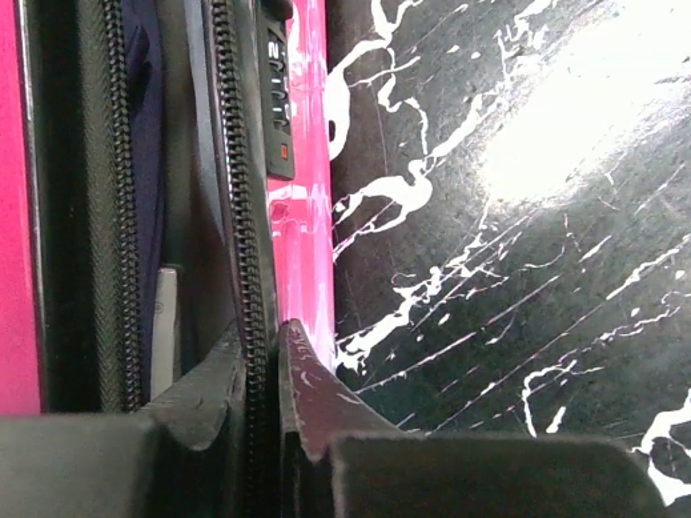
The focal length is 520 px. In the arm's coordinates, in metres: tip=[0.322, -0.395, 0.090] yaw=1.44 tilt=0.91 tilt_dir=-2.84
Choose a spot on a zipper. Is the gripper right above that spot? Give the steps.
Zipper: pixel (128, 397)
Where the gripper would land: (350, 305)
Error right in the image ~ -0.017 m
Error up in the image ~ -0.010 m
Image right, in the arm's axes = (cos(yaw), sin(yaw)) = (cos(1.44), sin(1.44)) = (0.130, 0.991)
Image up, in the arm's axes = (-sin(yaw), cos(yaw)) = (-0.991, 0.130)
Move = error right * image right + error up * image up = -0.017 * (0.130, 0.991) + (-0.010) * (-0.991, 0.130) = (0.008, -0.018) m
New position = tip + move = (0.322, -0.395) + (0.008, -0.018) = (0.330, -0.413) m
Distance to move = sqrt(0.008**2 + (-0.018)**2) = 0.01970 m
Lined up (within 0.02 m)? 0.01970 < 0.02, so yes
